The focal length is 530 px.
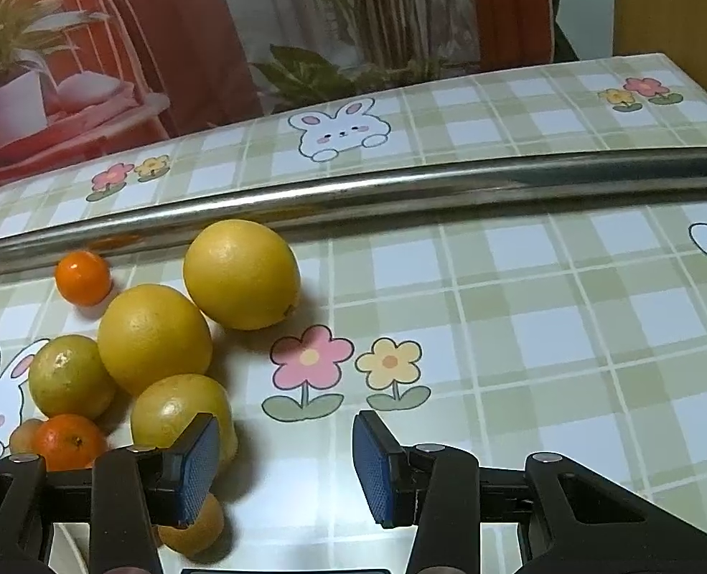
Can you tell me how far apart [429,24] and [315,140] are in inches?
13.25

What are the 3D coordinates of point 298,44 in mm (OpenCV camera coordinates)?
(-66, -322, 657)

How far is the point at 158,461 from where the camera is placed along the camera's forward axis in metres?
0.10

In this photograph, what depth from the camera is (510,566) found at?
0.566ft

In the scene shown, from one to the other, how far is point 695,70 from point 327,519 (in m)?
0.51

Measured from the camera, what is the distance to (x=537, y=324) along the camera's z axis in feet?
0.87

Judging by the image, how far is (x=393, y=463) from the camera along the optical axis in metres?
0.10

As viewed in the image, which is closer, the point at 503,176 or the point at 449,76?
the point at 503,176

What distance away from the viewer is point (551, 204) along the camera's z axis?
32.9 centimetres

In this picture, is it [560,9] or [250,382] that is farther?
[560,9]

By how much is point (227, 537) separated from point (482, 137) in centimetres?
33.5

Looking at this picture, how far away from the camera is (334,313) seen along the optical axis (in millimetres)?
304

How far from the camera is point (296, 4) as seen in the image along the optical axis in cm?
61.8

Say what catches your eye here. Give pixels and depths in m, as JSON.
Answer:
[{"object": "checked tablecloth", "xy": [598, 372], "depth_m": 0.238}]

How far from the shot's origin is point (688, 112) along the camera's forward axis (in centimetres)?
39.1

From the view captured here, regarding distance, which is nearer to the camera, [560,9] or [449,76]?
[449,76]

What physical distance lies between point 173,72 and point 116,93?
8.8cm

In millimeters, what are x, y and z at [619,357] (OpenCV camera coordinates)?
(132, 34, 241)
